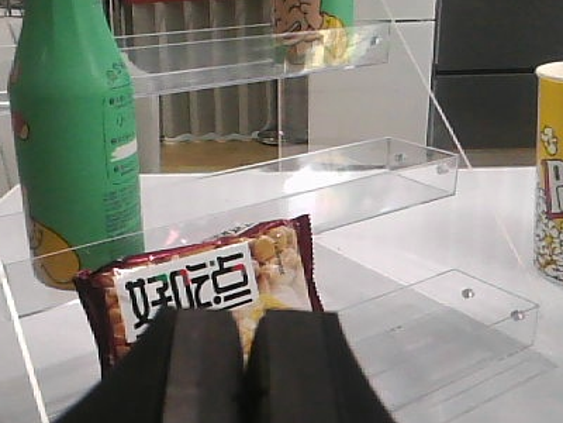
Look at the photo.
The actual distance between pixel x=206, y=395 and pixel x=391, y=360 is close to 42.3 cm.
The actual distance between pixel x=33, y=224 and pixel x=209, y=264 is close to 9.9 cm.
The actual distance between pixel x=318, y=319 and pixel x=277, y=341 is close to 1.1 cm.
